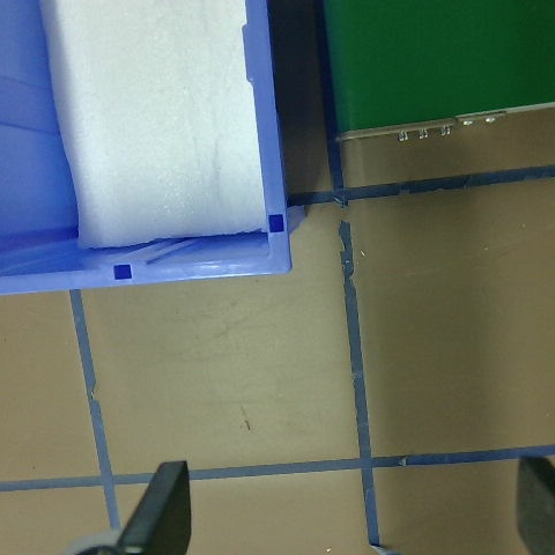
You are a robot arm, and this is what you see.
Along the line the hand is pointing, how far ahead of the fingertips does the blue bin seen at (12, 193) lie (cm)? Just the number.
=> 21.0
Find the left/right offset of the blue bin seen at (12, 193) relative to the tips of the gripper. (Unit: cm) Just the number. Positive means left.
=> 21.2
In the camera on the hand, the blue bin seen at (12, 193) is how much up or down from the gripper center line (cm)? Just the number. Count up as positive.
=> 9.2
